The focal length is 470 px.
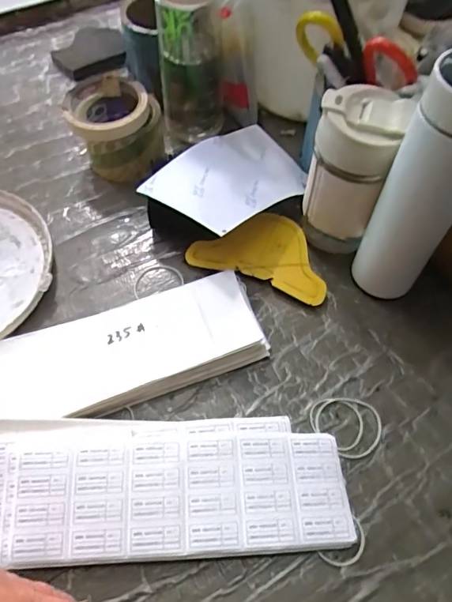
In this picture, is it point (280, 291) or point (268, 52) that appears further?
point (268, 52)

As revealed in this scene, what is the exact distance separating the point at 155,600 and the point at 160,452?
102mm

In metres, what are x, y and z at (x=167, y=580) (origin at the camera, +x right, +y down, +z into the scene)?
(-0.044, 0.206, 0.350)

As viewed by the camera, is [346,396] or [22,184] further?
[22,184]

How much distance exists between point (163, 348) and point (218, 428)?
0.087 metres

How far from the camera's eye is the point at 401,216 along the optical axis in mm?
403

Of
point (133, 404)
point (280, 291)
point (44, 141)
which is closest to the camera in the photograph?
point (133, 404)

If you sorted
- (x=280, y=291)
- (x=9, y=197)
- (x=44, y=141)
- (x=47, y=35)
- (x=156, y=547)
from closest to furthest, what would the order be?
(x=156, y=547)
(x=280, y=291)
(x=9, y=197)
(x=44, y=141)
(x=47, y=35)

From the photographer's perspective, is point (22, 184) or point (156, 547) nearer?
point (156, 547)

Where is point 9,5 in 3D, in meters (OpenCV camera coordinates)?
(-0.325, -0.445, 0.712)

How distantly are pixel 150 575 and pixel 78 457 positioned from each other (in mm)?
103

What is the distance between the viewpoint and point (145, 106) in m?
0.519

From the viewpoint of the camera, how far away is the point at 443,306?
471 millimetres

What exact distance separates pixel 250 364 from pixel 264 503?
0.124m

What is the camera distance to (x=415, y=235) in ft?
1.350

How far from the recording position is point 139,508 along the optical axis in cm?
35.6

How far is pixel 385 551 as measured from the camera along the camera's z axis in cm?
36.1

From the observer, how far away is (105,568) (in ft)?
1.165

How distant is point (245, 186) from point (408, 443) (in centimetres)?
28.8

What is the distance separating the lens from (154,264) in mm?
500

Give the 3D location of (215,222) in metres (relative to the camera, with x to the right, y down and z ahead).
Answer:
(-0.010, -0.074, 0.445)

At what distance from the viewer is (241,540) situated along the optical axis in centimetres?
34.9
